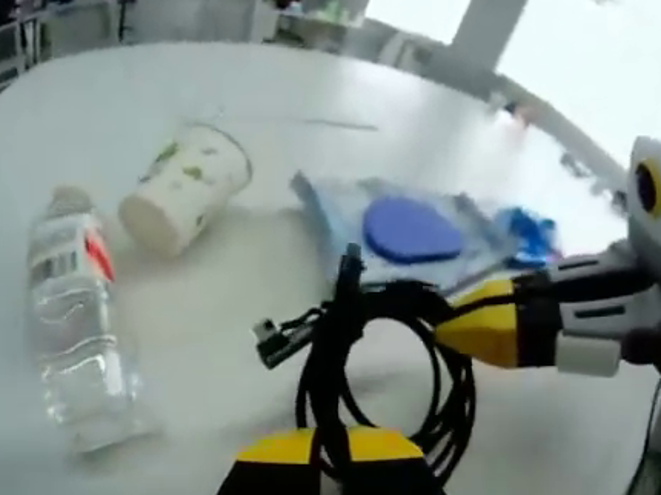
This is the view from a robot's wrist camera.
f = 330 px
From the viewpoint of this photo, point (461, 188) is 42 centimeters away.
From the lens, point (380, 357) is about 20 centimeters away.
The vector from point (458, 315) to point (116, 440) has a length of 19 centimeters.
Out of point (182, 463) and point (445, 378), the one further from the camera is point (445, 378).
